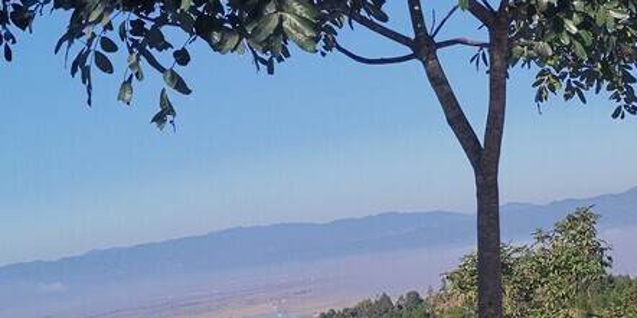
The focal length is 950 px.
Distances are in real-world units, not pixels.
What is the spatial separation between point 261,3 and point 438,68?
70.4 inches

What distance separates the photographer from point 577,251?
15.1 m

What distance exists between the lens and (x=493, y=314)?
490cm

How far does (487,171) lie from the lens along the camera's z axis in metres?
4.93

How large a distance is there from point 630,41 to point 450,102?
1.77 metres

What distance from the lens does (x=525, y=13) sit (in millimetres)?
4747

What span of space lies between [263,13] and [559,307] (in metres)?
12.3

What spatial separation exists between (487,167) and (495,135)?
0.17m

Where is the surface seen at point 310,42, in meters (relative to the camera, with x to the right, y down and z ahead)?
(-0.02, -0.38, 3.11)

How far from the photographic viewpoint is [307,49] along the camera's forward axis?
9.97 ft

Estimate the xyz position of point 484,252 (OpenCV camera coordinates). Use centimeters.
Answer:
(86, 49, 485)

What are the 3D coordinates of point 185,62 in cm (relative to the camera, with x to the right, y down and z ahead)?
(-50, -37, 375)

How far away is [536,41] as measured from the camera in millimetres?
5111

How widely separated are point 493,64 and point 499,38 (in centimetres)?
14

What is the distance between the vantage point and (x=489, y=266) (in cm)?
484

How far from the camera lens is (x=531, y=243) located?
51.7 feet

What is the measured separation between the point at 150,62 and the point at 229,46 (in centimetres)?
38

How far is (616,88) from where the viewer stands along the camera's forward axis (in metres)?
6.66

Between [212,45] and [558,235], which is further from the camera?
[558,235]
